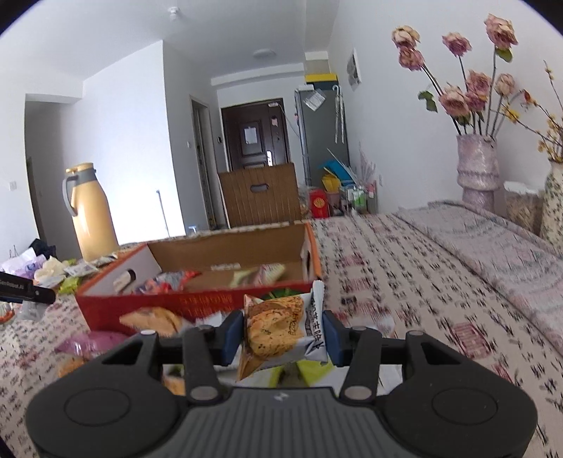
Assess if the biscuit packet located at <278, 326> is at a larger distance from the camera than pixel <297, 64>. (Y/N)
N
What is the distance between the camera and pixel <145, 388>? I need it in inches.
2.1 inches
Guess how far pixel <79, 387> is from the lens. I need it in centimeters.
4.5 centimeters
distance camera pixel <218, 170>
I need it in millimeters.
4196 millimeters
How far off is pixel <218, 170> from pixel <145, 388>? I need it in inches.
177.8 inches
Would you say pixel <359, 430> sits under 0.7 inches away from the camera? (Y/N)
N
